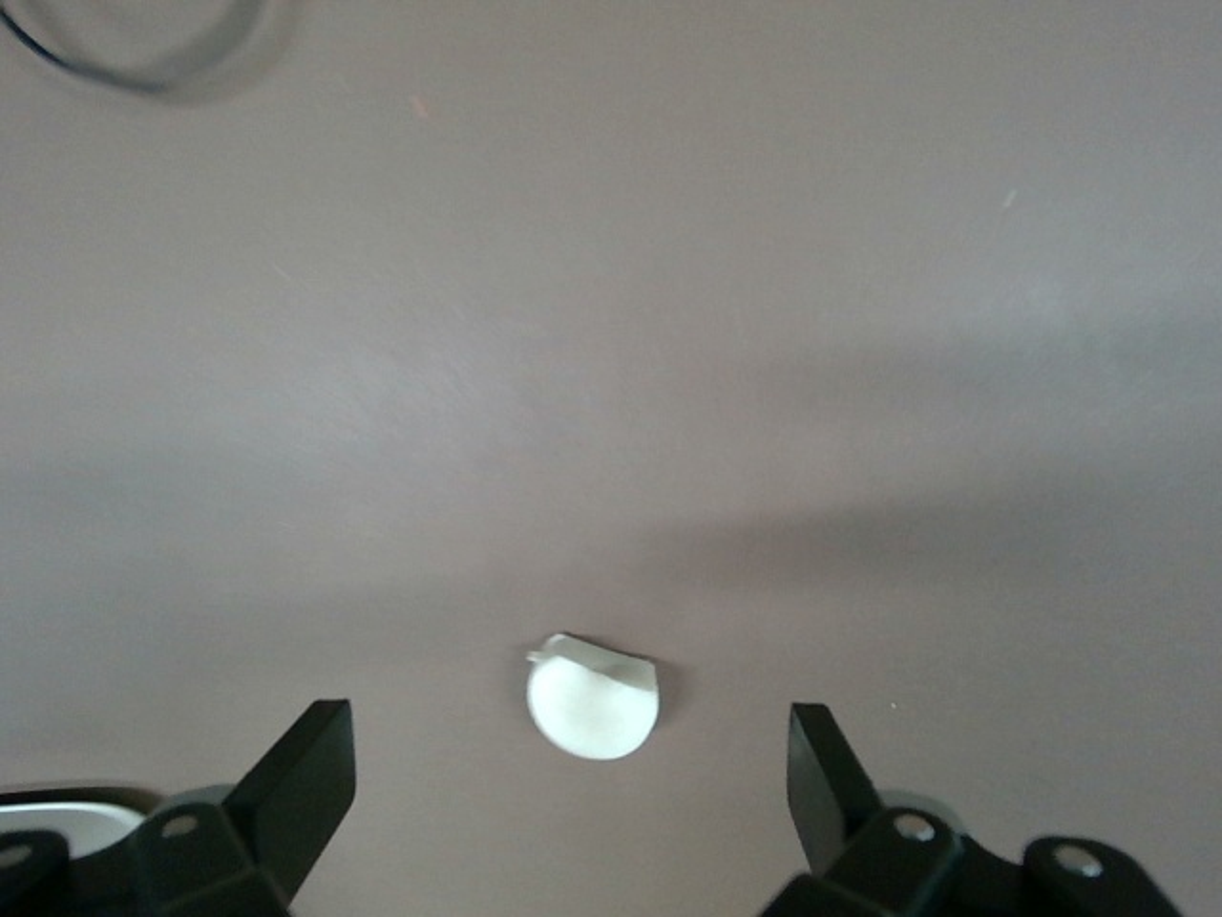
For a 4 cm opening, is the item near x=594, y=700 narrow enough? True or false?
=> False
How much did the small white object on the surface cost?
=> I can't tell its price from the photo.
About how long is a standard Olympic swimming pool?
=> 50 metres
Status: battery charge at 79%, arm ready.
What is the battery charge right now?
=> The battery charge is at 79%.
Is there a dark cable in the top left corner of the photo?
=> Yes, part of a dark, curved cable shows in the top left corner.
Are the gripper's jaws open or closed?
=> The gripper's jaws are open, with a wide gap between them.
